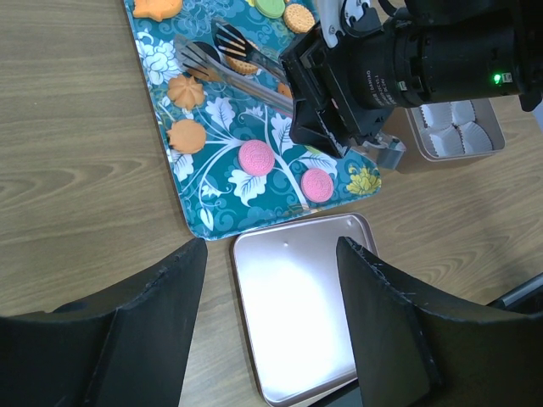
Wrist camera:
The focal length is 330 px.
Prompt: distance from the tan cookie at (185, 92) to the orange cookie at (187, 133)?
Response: 0.052 metres

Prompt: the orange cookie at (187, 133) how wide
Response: 0.039 metres

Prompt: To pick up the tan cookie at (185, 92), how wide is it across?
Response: 0.040 metres

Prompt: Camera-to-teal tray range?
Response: 0.369 metres

